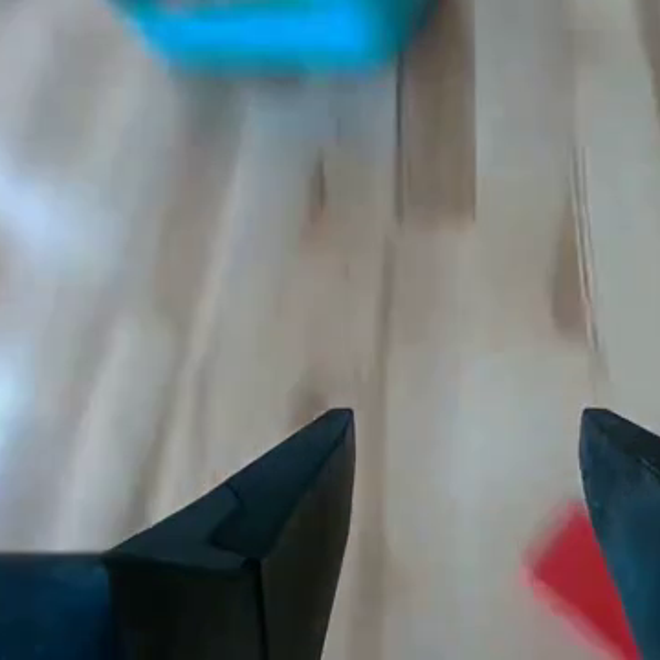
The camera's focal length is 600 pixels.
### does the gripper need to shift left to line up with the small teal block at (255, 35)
Yes

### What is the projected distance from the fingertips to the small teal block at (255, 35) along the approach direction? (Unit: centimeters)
26.7

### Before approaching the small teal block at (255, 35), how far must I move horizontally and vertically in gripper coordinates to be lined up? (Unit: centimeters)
10.2 left / 9.9 up

